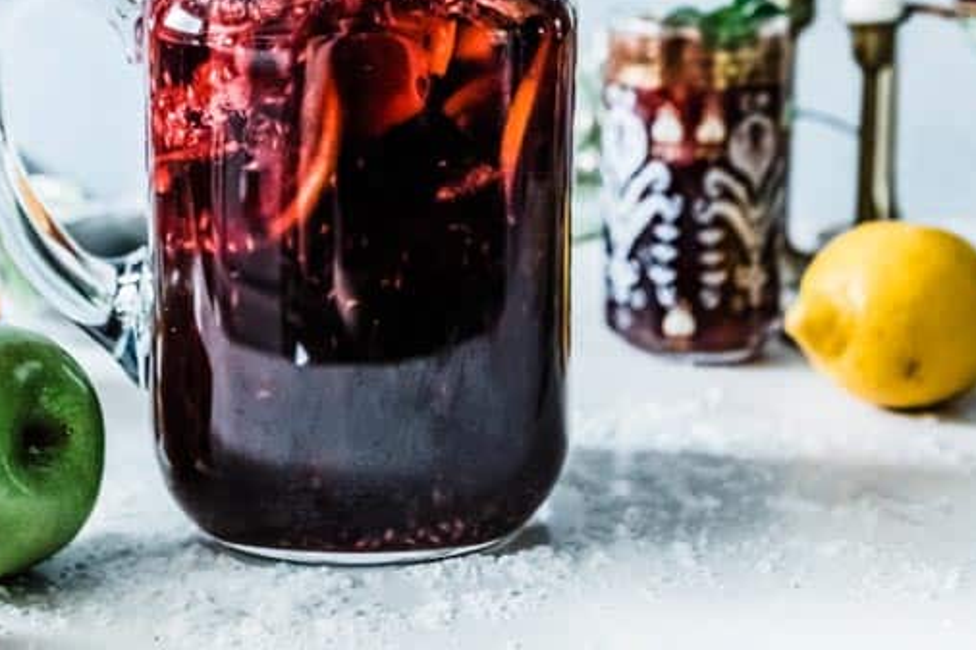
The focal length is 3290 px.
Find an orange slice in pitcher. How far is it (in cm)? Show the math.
Pixel: (313, 143)
Endpoints: (280, 238), (328, 47)
Size in the image = √((328 - 280)² + (238 - 47)²) = 197 px
Actual size ≈ 5.9 cm
Distance = focal length × actual size / size in the image = 3290 × 5.9 / 197 = 98.5 cm
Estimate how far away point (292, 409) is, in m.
1.007
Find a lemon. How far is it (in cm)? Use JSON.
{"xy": [901, 315], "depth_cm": 117.4}
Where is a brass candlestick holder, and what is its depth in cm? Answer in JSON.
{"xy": [801, 18], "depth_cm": 130.9}
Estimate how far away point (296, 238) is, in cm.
99.5
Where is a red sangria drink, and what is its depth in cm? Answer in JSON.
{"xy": [334, 162], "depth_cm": 98.5}
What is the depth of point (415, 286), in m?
0.999
